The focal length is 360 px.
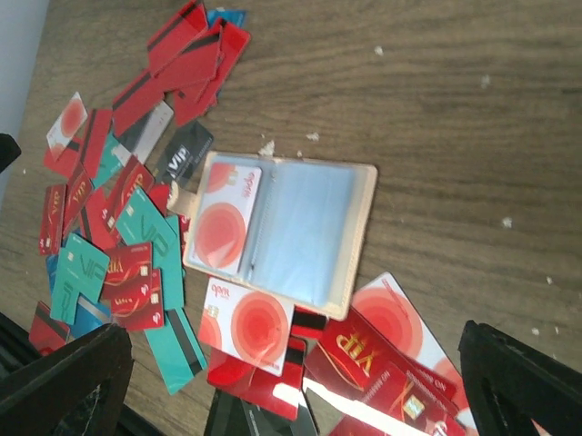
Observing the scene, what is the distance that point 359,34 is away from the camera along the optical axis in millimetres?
260

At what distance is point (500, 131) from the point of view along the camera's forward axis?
0.203 meters

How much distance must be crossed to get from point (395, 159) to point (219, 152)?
0.158m

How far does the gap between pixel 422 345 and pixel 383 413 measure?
0.049 m

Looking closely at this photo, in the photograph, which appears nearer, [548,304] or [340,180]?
[548,304]

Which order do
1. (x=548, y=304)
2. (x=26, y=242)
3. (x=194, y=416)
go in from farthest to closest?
(x=26, y=242) → (x=194, y=416) → (x=548, y=304)

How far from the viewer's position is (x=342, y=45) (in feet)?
0.874

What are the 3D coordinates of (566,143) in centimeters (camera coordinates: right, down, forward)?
(14.7, -3.9, 18.6)

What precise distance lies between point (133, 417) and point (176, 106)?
12.00 inches

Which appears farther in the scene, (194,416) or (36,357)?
(36,357)

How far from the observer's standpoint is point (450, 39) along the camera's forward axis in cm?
22.5

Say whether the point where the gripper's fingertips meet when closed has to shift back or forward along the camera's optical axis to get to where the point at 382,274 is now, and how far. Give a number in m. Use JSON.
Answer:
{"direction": "forward", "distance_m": 0.132}

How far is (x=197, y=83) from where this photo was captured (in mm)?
342

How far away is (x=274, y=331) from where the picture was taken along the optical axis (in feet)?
0.856

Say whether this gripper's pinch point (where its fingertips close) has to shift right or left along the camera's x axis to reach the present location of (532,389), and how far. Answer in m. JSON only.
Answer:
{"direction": "right", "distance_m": 0.045}

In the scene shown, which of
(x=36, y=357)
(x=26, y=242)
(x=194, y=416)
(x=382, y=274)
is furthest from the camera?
(x=26, y=242)

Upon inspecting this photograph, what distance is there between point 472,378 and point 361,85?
0.213 m

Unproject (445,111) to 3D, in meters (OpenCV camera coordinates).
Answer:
(0.098, -0.067, 0.221)

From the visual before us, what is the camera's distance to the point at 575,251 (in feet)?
0.584

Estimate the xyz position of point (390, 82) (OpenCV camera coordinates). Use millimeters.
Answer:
(70, -93, 242)

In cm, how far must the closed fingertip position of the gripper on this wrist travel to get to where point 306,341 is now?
16.2

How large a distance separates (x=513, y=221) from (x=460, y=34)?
0.122 meters

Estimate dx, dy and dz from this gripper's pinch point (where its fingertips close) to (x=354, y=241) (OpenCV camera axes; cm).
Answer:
(4.1, -1.9, 13.8)

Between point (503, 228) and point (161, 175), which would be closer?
point (503, 228)

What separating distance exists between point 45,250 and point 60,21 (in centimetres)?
34.8

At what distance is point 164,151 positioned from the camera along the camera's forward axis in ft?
1.176

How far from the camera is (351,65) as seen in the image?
260mm
